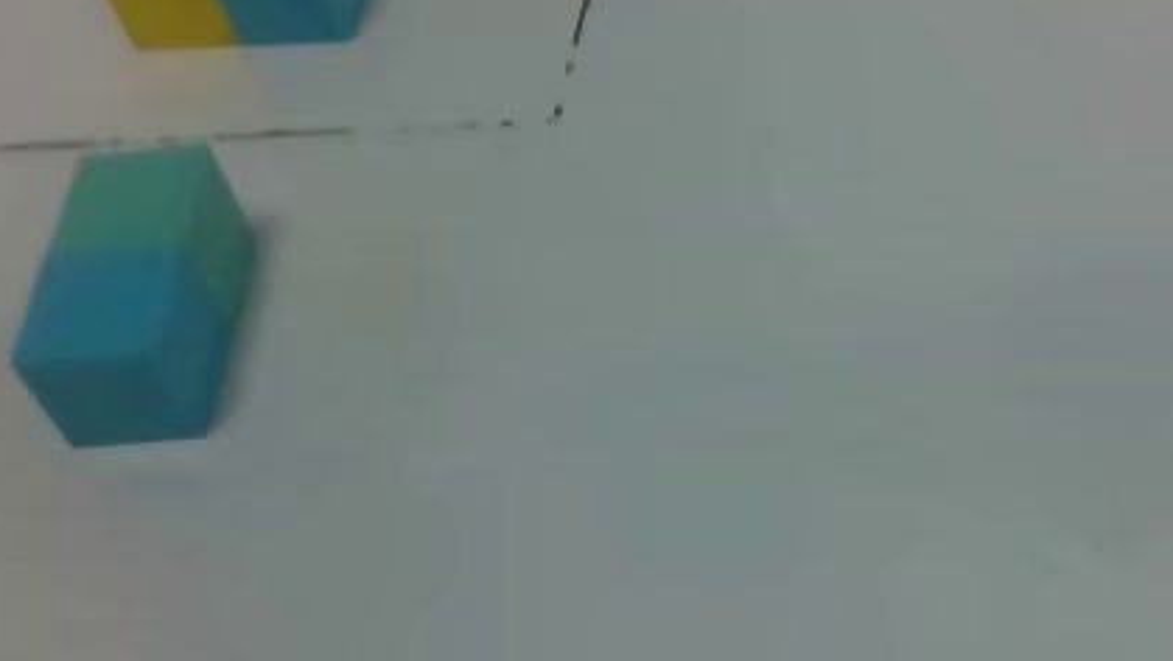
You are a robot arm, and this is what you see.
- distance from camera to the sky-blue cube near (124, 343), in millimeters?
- Roughly 466 mm.
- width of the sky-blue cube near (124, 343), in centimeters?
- Roughly 5.9 cm.
